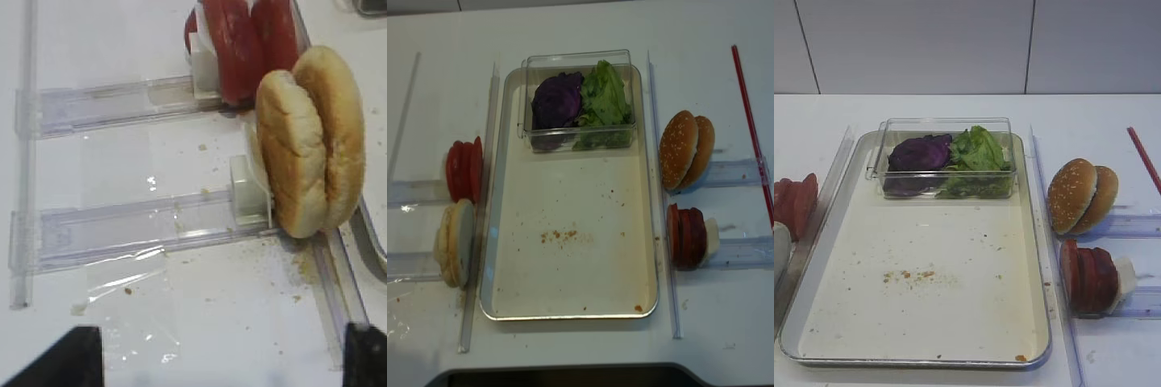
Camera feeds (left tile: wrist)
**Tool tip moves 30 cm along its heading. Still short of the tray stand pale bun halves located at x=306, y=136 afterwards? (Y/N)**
N

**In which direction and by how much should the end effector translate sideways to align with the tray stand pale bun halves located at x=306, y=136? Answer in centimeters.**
3.9 cm to the right

